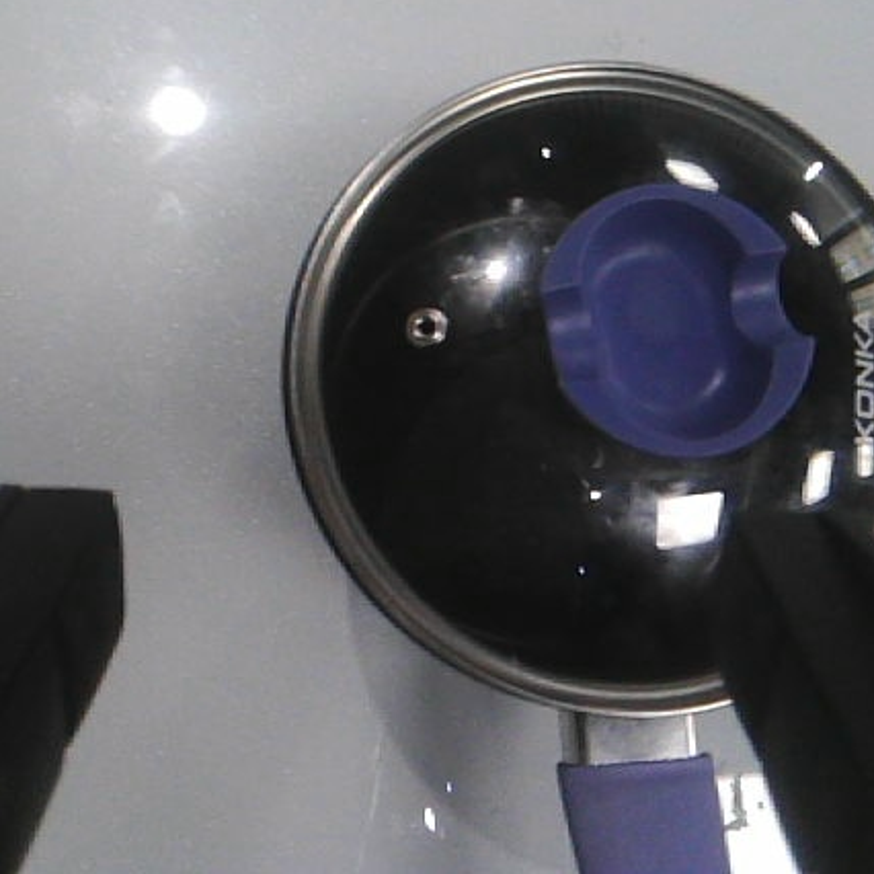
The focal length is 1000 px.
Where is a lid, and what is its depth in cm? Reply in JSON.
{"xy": [614, 372], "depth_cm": 21.7}
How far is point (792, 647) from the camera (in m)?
0.09
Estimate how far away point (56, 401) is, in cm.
33.8
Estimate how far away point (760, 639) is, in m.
0.10
